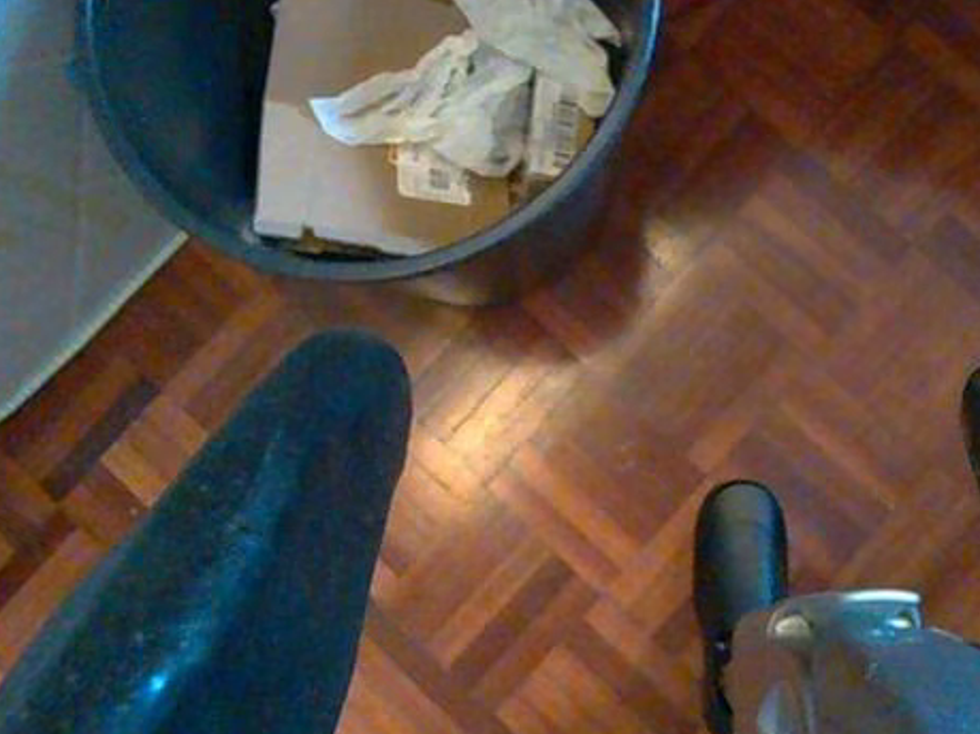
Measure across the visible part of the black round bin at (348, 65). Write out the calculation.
Actual size ≈ 27.0 cm
Edge pixels: (84, 65), (650, 65)
Size in the image = 650 - 84 = 566 px
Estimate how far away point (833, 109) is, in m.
0.692
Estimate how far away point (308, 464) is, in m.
0.070
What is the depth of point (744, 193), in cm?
68.7
